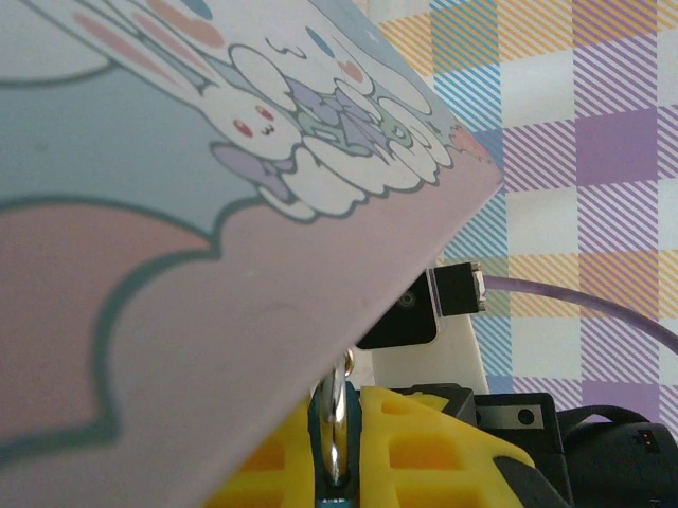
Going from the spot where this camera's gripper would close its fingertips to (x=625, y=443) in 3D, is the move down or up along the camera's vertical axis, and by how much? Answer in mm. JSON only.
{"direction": "down", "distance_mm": 56}

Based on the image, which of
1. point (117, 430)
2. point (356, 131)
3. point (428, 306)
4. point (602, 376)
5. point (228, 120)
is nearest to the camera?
point (117, 430)

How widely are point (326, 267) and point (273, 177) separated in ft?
0.052

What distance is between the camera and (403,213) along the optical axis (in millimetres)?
80

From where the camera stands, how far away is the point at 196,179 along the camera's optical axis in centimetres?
5.4

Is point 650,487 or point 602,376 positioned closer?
point 650,487

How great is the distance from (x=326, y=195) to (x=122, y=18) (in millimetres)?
39

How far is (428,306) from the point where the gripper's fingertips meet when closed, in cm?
9.8

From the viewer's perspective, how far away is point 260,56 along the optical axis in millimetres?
76

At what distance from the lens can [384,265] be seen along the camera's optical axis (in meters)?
0.069

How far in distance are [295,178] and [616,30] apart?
2.065 feet

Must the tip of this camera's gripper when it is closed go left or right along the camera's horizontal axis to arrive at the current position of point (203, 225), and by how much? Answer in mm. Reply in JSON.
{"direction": "left", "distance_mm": 17}

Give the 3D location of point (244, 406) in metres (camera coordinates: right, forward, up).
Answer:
(-0.010, 0.045, -0.016)

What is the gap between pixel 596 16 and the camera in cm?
51.5

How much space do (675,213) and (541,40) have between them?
0.276m

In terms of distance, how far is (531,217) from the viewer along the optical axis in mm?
566

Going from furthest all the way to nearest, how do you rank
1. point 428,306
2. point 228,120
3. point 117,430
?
1. point 428,306
2. point 228,120
3. point 117,430

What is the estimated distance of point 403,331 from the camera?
0.607 feet

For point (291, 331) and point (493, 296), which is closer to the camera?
point (291, 331)

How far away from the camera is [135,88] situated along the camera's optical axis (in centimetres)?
5.5

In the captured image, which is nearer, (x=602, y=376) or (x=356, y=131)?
(x=356, y=131)

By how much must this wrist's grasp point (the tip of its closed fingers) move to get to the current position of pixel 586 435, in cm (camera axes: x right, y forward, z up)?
(12.7, 11.4, -5.6)

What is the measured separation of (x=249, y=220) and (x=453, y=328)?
5.86 inches

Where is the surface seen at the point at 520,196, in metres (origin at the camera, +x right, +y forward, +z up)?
(0.258, 0.568, 0.081)

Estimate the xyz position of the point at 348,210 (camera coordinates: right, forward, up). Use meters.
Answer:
(0.003, 0.070, 0.008)

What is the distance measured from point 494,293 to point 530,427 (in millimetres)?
458

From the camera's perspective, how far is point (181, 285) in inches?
1.82
